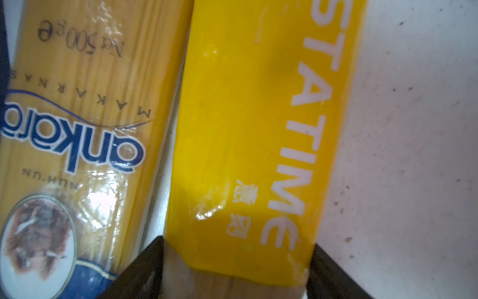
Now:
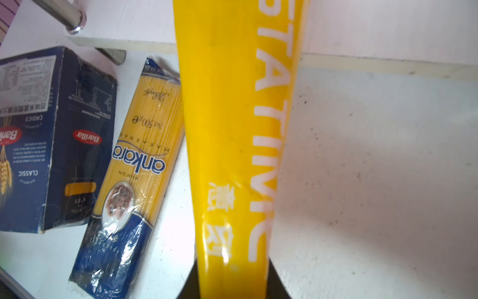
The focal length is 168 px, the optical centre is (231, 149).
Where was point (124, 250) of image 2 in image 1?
out of view
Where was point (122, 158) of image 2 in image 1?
[28, 135]
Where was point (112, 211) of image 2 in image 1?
[24, 262]
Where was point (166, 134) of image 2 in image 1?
[139, 72]
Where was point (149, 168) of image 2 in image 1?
[104, 160]
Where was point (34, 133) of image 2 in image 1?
out of view
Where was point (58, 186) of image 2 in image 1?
out of view
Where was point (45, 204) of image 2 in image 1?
out of view
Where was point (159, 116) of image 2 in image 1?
[113, 20]
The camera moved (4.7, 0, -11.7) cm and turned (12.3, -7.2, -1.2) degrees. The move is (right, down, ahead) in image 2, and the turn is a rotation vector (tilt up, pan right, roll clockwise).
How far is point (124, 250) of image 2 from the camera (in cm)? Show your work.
Same point in image 1: out of view, so can't triangulate
Depth: about 19.3 cm
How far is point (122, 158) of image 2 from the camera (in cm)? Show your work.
Same point in image 1: (28, 135)
Lens distortion: small
Without the rotation = (28, 135) rotated by (-12.3, 7.2, 1.2) degrees = (73, 167)
Disparity in x = 73 - 122 = -49 px
Pixels from centre = 73 - 231 = -158 px
Depth = (focal length * move right - pixels from centre * move ahead) / disparity = (168 * 4.7 - (-158) * (-11.7)) / (-49) = (789.6 - 1848.6) / (-49) = -1059 / (-49) = 21.6 cm
